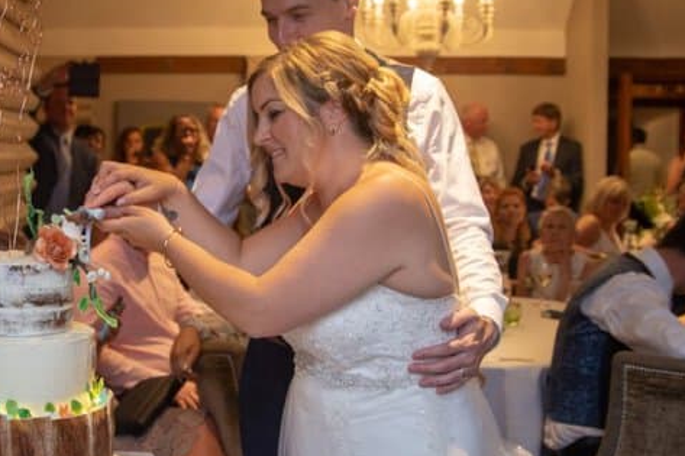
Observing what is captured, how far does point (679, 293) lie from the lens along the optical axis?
11.2 feet

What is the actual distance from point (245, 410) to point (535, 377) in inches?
55.2

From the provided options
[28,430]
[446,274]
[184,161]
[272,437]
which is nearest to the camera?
[28,430]

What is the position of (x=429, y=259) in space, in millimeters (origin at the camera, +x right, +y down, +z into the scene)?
(151, 56, 1874)

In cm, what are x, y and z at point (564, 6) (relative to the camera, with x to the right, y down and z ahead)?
(187, -188, 917)

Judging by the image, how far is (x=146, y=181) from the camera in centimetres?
190

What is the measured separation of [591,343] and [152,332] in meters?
1.53

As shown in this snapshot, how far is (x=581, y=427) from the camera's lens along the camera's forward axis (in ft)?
10.8

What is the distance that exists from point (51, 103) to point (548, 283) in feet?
8.91

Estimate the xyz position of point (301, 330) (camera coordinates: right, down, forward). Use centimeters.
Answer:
(-7, 18, 192)

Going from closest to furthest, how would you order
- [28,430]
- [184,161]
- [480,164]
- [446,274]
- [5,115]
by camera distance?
1. [28,430]
2. [446,274]
3. [5,115]
4. [184,161]
5. [480,164]

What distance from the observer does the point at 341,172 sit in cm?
195

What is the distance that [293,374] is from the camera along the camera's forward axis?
7.49 ft

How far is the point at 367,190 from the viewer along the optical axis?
1.80m

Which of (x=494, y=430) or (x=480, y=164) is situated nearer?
(x=494, y=430)

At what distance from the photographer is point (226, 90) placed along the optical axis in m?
9.12

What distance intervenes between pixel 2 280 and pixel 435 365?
2.49 feet

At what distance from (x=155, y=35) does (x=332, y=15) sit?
6952 millimetres

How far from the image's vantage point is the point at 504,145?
932cm

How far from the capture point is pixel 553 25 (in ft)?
30.5

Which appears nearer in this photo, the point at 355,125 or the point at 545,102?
the point at 355,125

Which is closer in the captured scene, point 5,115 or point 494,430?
point 494,430

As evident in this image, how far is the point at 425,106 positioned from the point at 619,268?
1.23 m
